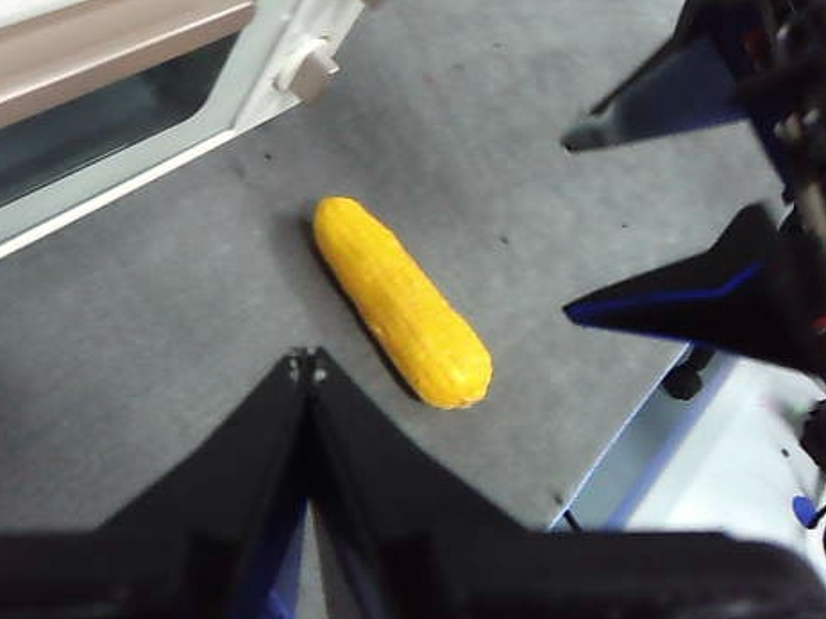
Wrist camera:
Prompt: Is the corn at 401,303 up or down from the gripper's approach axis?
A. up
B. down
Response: B. down

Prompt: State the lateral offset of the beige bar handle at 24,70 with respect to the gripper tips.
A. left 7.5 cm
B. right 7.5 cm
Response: A. left 7.5 cm

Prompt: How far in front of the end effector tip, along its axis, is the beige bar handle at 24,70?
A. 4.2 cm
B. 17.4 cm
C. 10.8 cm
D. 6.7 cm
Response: C. 10.8 cm

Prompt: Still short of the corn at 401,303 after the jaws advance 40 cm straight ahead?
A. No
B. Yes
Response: A. No

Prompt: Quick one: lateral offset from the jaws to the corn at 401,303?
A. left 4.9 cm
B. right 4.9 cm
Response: B. right 4.9 cm

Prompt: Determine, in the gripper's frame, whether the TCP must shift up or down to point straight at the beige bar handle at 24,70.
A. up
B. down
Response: A. up

